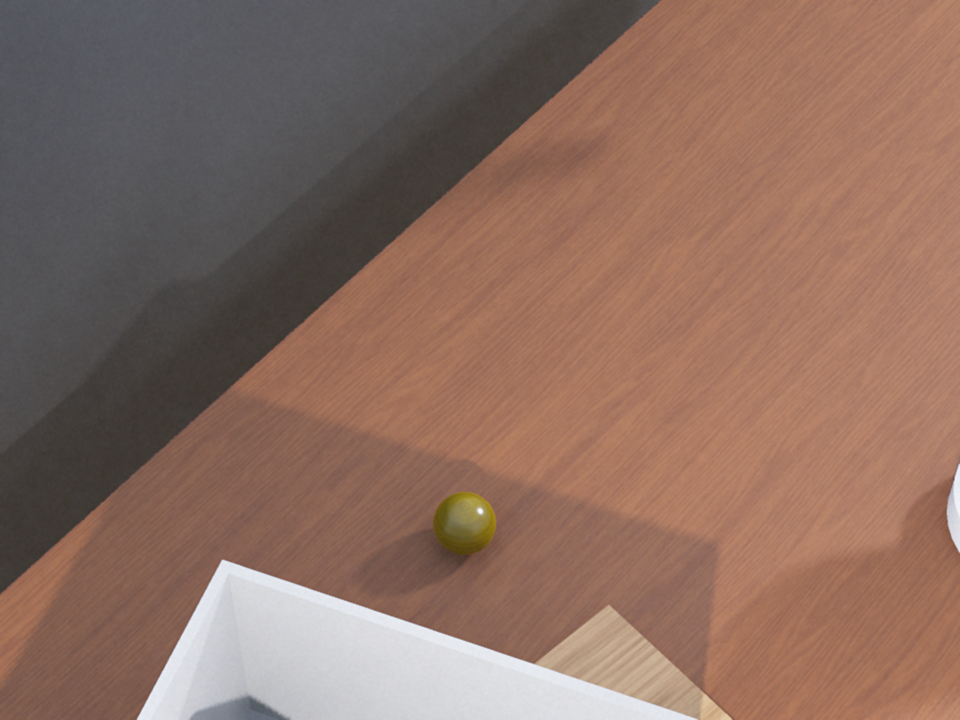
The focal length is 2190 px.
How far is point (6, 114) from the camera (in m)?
1.517
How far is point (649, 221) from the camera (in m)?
1.687
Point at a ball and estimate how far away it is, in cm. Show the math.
Location: (464, 523)
Edges: (433, 523), (495, 523)
Apparent span = 495 - 433 = 62 px
Real span ≈ 4.2 cm
Depth = focal length * real span / apparent span = 2190 * 4.2 / 62 = 148.4 cm
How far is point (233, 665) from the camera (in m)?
1.357
